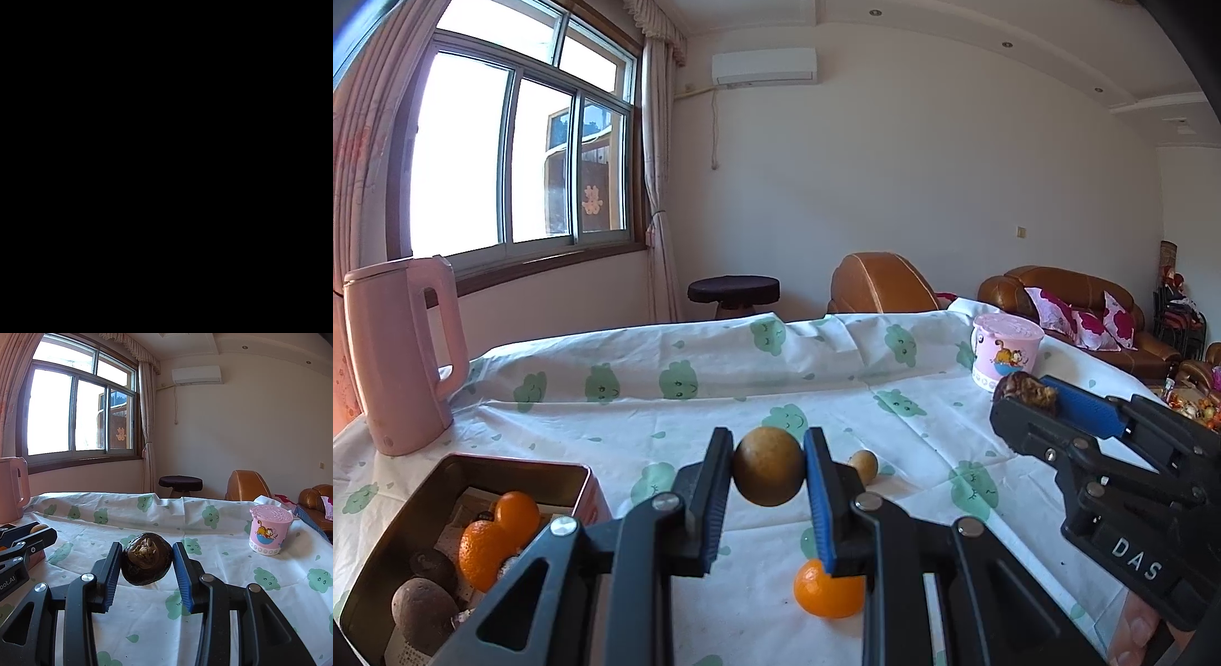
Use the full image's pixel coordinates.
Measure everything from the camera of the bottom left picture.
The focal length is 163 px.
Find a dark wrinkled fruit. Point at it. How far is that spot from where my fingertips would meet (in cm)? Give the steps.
Where the fingertips would meet: pixel (147, 549), depth ≈ 12.9 cm
Dark wrinkled fruit: pixel (147, 561), depth ≈ 10.2 cm
Forward = object depth − fingertip depth = 10.2 − 12.9 = -2.7 cm
Right of the fingertips ≈ 0.0 cm
Down from the fingertips ≈ 0.1 cm
Distance = √(forward² + right² + down²) = √((-2.7)² + 0.0² + 0.1²) = 2.7 cm
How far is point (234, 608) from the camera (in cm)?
6.0
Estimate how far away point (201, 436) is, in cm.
219.3
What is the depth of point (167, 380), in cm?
212.2
